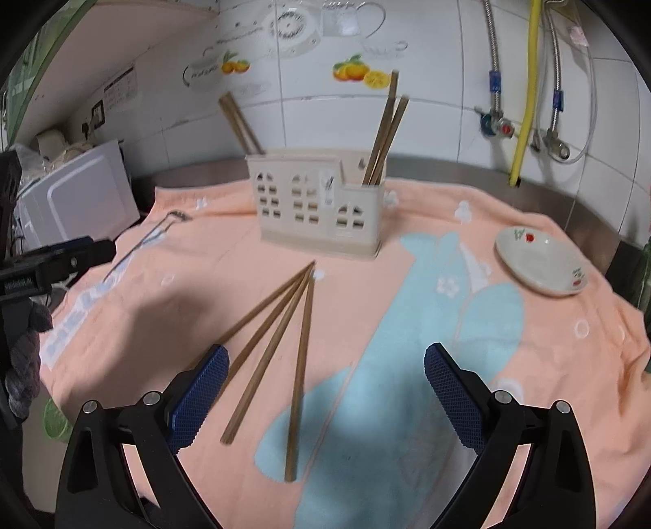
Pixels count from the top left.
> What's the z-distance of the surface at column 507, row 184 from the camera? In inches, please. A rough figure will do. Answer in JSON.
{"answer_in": 14}
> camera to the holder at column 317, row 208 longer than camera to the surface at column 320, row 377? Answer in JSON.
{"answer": true}
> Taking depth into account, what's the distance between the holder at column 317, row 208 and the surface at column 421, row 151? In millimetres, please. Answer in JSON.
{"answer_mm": 241}
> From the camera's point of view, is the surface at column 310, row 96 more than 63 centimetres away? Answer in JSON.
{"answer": false}
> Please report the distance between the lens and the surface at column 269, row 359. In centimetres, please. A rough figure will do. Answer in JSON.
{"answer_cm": 23}
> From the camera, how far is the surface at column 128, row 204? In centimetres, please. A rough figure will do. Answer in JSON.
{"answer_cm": 48}
